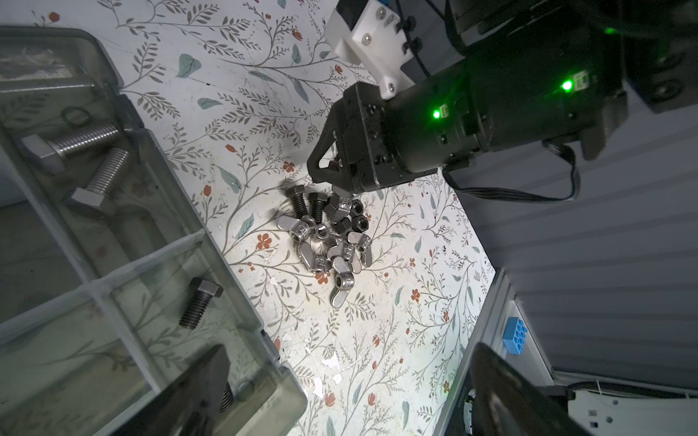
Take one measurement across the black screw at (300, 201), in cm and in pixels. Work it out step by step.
Real span ≈ 3.3 cm
Opposite edges: (293, 186), (306, 214)
Apparent span = √((306 - 293)² + (214 - 186)²) = 31 px
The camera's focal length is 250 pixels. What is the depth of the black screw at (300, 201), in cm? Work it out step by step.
Depth = focal length · real span / apparent span = 250 · 3.3 / 31 = 26.6 cm
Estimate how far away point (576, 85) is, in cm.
11.4
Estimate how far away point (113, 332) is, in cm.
17.0
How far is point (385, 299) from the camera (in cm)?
33.1
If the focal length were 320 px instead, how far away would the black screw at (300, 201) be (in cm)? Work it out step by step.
Depth = focal length · real span / apparent span = 320 · 3.3 / 31 = 34.1 cm
